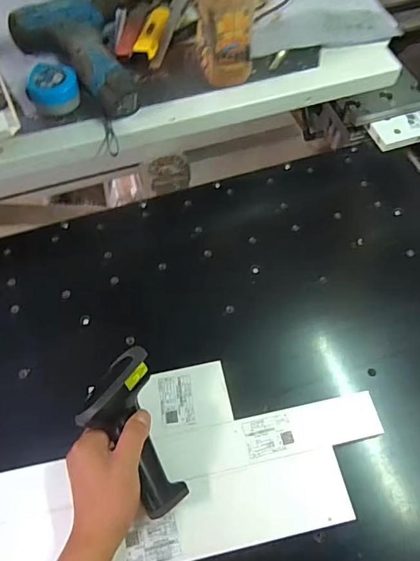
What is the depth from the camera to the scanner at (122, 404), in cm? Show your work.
Edge pixels: (112, 363), (159, 518)
Real span across the view ≈ 17.0 cm
Span in pixels = sqrt((159 - 112)^2 + (518 - 363)^2) = 162 px
Focal length ≈ 430 px
Depth = focal length * real span / span in pixels = 430 * 17.0 / 162 = 45.1 cm
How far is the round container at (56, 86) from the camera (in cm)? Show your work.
Edge pixels: (25, 89), (79, 89)
Real span across the view ≈ 7.4 cm
Span in pixels = 79 - 25 = 54 px
Depth = focal length * real span / span in pixels = 430 * 7.4 / 54 = 58.9 cm
